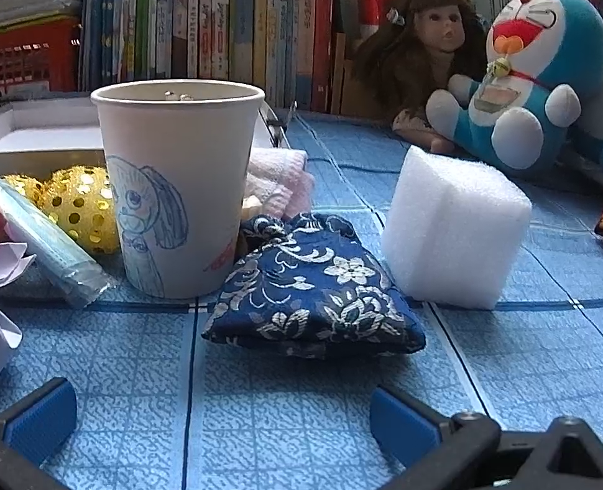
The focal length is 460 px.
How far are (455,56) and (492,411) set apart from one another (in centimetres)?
51.8

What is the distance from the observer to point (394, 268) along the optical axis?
0.754 ft

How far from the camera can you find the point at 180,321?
188 millimetres

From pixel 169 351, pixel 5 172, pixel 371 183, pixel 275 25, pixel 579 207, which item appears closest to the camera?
pixel 169 351

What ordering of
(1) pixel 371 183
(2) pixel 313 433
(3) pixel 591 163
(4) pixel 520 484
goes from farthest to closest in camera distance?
(3) pixel 591 163, (1) pixel 371 183, (2) pixel 313 433, (4) pixel 520 484

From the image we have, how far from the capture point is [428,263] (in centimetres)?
20.8

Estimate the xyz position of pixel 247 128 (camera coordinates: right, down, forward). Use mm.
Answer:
(-21, -47, 183)

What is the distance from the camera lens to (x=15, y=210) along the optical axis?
17.3 centimetres

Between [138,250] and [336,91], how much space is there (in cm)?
52.3

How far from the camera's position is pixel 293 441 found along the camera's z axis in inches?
5.44

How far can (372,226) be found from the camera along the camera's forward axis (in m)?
0.287

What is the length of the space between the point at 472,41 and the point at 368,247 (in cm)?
43.6

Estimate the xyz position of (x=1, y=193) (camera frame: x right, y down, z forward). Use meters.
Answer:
(-0.132, -0.026, 0.176)

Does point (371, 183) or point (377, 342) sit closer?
point (377, 342)

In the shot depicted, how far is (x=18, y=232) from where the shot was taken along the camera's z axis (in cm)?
16.9

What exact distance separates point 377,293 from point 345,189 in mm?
181

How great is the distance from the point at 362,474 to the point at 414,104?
504 millimetres

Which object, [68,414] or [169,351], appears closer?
[68,414]

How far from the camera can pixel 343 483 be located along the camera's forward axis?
0.126 m

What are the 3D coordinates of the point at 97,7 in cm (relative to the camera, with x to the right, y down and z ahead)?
(-26.8, -33.8, 54.0)

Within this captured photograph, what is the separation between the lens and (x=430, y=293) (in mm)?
216

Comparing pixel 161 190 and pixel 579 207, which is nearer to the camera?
pixel 161 190

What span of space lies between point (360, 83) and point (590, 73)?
0.315m
